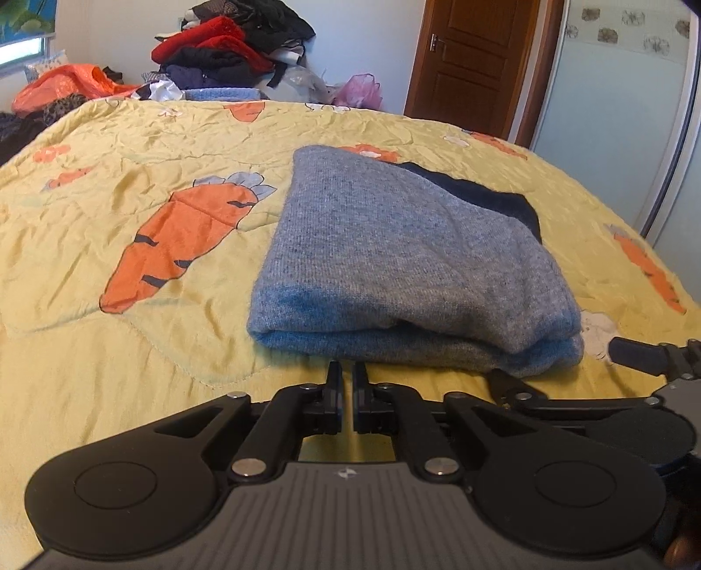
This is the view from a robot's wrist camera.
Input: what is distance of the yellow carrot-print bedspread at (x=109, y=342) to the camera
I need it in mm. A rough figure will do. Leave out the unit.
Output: 148
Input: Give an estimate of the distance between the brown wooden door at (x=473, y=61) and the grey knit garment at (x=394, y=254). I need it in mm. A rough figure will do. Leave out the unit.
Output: 2616
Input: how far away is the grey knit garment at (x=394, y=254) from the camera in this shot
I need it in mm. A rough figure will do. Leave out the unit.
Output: 178
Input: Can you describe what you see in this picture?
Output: A folded grey knit garment lies on a yellow bedspread with orange carrot prints, in front of a black gripper, with piles of clothes and a brown door in the background.
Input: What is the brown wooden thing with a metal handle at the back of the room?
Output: A door
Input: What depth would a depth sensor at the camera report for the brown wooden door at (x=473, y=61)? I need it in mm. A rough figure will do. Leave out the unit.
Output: 1902
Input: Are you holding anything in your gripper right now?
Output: No, nothing is held between my gripper's fingers.
